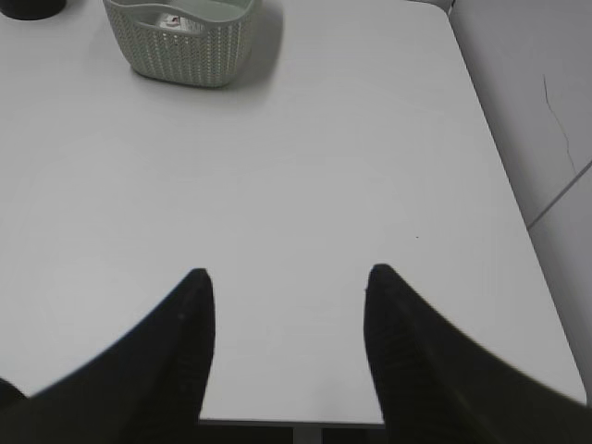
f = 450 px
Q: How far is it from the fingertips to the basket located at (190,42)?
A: About 0.386 metres from the basket located at (190,42).
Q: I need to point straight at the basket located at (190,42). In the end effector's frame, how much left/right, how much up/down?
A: Go 0.094 metres to the left and 0.034 metres up.
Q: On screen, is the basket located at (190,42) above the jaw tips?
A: Yes.
